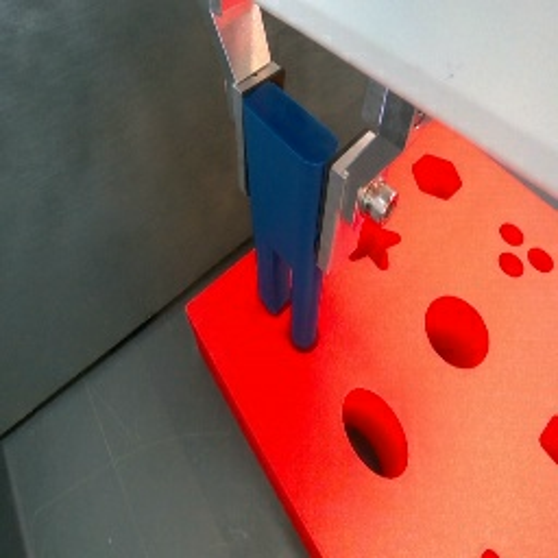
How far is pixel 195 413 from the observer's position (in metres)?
0.229

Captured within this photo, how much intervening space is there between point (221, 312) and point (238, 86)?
10.6cm

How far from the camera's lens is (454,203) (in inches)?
9.34

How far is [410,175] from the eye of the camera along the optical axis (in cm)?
24.9

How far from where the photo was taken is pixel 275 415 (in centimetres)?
17.8

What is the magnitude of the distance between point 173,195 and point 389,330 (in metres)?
0.166

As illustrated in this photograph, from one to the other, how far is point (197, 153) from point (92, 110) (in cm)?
7.1

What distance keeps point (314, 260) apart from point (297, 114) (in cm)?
4.3

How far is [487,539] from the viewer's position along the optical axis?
15.2 centimetres

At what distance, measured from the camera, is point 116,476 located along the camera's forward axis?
0.213m

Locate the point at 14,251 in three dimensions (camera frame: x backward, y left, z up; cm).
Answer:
(-21.3, 16.3, 1.4)

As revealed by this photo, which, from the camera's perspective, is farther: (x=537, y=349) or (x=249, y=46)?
(x=537, y=349)

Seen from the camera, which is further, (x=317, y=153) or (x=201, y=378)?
(x=201, y=378)

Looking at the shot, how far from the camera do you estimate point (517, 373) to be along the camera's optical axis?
18.4cm

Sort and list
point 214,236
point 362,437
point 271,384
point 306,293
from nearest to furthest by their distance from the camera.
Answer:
point 306,293 < point 271,384 < point 362,437 < point 214,236

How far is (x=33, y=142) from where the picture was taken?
21.1cm

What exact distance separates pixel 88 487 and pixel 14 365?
77 mm

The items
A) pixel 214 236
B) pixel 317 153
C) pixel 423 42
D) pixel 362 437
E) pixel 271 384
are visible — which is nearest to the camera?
pixel 423 42

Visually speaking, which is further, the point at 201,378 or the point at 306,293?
the point at 201,378

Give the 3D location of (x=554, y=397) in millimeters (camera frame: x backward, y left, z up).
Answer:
(-178, -149, -46)

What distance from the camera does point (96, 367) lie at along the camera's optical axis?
0.244m

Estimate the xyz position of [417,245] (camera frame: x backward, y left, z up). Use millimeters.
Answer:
(-222, -95, 18)

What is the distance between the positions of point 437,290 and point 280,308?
3.81 inches
